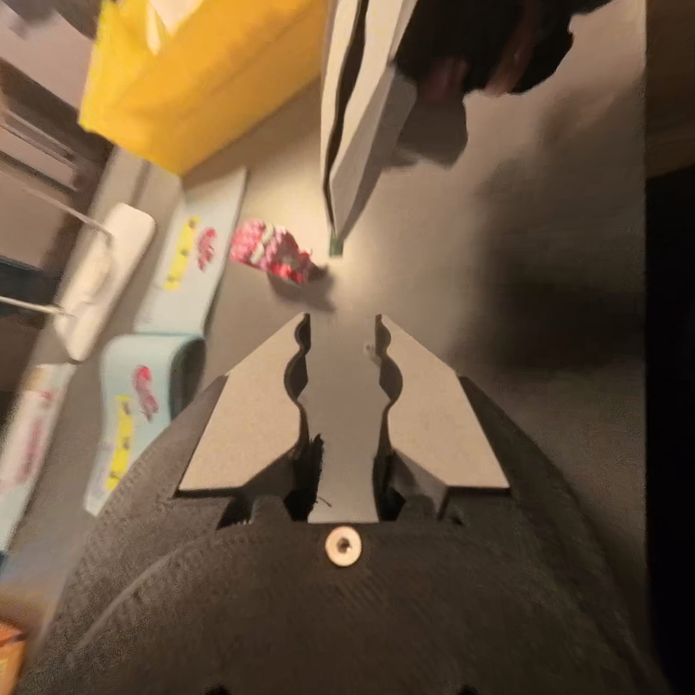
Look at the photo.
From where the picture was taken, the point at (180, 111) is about 31.4 cm away.
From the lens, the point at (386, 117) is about 10.9 cm away.
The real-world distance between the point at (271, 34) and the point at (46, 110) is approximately 291.2 cm.
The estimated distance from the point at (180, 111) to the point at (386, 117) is 32.8 cm.
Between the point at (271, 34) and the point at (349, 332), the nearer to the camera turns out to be the point at (349, 332).
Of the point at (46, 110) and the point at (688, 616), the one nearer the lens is the point at (688, 616).
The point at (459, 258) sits 18.1 cm from the camera.
